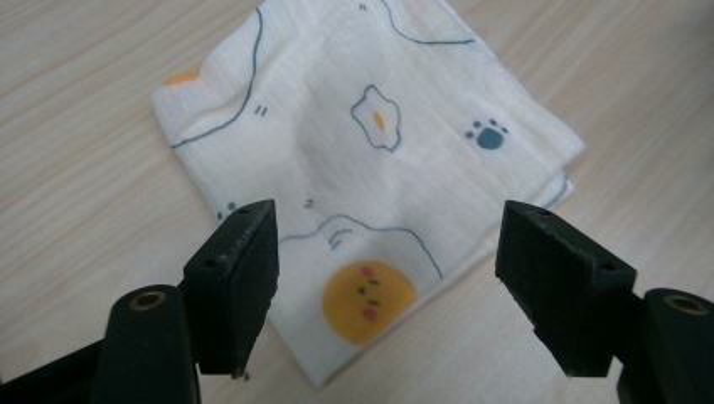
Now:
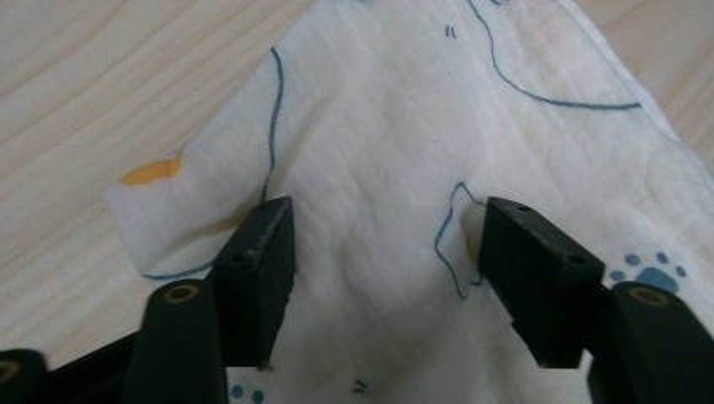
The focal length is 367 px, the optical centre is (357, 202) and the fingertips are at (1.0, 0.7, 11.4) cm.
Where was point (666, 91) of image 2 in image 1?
[502, 48]
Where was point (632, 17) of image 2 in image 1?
[480, 7]
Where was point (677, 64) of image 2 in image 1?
[509, 33]
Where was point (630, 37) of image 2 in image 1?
[480, 18]
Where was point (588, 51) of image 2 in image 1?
[443, 13]
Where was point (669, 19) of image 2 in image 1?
[502, 8]
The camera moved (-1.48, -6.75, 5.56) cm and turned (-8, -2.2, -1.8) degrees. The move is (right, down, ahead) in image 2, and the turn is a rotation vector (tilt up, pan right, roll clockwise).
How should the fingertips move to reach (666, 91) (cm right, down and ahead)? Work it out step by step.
In image 1: (502, 48)
Lens distortion: small
Without the rotation = (502, 48) rotated by (8, 2.2, 1.8) degrees = (536, -14)
Disparity in x = 536 − 666 = -130 px
Pixels from centre = 536 − 357 = 179 px
Depth = (focal length × move right − pixels from centre × move ahead) ÷ disparity = (367 × (-1.48) − 179 × 5.56) ÷ (-130) = (-543.16 − 995.24) ÷ (-130) = -1538.4 ÷ (-130) = 11.8 cm
Right of the camera = (x − centre x) × depth ÷ focal length = (666 − 357) × 11.8 ÷ 367 = 9.9 cm
Down from the camera = (y − centre y) × depth ÷ focal length = (91 − 202) × 11.8 ÷ 367 = -3.6 cm
Offset = (right, down, depth) − fingertips = (9.9, -3.6, 11.8) − (1.0, 0.7, 11.4) = (8.9, -4.3, 0.4) cm
Is that point where the fingertips would close? no
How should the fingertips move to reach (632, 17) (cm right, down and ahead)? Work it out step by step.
In image 1: (480, 7)
Lens distortion: small
Without the rotation = (480, 7) rotated by (8, 2.2, 1.8) degrees = (516, -63)
Disparity in x = 516 − 632 = -116 px
Pixels from centre = 516 − 357 = 159 px
Depth = (focal length × move right − pixels from centre × move ahead) ÷ disparity = (367 × (-1.48) − 159 × 5.56) ÷ (-116) = (-543.16 − 884.04) ÷ (-116) = -1427.2 ÷ (-116) = 12.3 cm
Right of the camera = (x − centre x) × depth ÷ focal length = (632 − 357) × 12.3 ÷ 367 = 9.2 cm
Down from the camera = (y − centre y) × depth ÷ focal length = (17 − 202) × 12.3 ÷ 367 = -6.2 cm
Offset = (right, down, depth) − fingertips = (9.2, -6.2, 12.3) − (1.0, 0.7, 11.4) = (8.2, -6.9, 0.9) cm
Is that point where the fingertips would close? no
